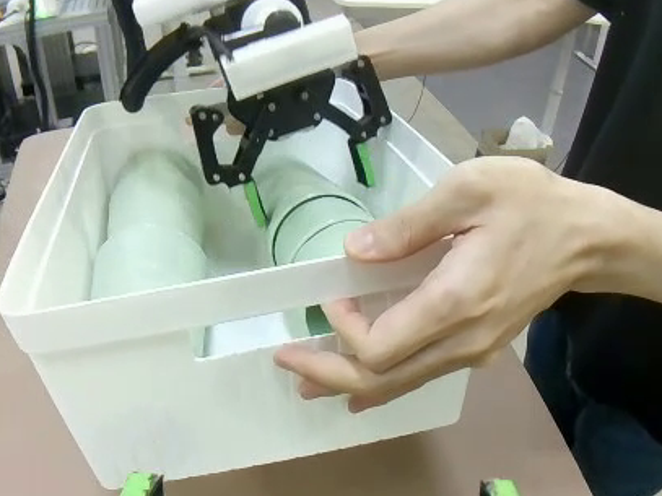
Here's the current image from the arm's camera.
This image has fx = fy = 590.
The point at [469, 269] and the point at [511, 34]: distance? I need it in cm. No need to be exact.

42 cm

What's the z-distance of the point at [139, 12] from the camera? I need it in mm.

343 mm

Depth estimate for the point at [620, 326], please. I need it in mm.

569 mm

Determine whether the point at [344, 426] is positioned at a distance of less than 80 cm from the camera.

yes

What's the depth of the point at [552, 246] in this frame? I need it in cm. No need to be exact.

25 cm

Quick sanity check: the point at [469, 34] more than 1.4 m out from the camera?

no

